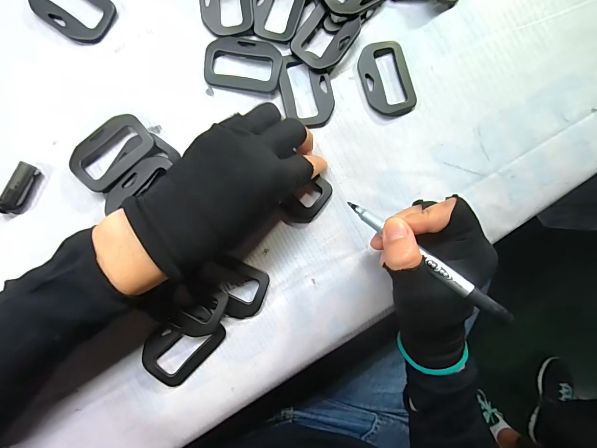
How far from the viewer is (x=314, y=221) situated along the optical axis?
0.893 ft

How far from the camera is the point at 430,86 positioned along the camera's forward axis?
288mm

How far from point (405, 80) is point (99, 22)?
249mm

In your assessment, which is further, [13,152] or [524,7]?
[524,7]

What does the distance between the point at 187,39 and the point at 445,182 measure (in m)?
0.245

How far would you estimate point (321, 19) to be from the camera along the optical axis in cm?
27.5

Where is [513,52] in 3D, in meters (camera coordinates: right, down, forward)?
(0.192, -0.154, 0.297)

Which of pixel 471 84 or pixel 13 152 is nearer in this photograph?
pixel 13 152

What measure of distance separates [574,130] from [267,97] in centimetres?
27.8

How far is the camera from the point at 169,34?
26.6cm

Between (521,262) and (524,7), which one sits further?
(521,262)

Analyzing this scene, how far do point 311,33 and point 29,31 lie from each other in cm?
21.9

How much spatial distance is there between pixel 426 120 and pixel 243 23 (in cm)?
17.2

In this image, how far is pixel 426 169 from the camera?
0.936 ft

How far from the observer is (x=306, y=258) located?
269 millimetres

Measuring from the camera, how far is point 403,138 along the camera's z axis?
0.283 metres

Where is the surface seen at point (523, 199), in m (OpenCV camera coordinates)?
(0.198, -0.022, 0.291)

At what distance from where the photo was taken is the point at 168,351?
25.6 centimetres

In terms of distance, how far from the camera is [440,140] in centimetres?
28.6

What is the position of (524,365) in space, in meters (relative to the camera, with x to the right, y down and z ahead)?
(0.778, 0.489, 1.143)

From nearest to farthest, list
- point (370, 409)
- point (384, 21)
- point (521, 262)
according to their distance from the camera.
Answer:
point (384, 21)
point (370, 409)
point (521, 262)

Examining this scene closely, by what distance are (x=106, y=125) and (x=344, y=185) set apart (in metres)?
0.191

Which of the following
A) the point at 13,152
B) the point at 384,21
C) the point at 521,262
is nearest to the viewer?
the point at 13,152
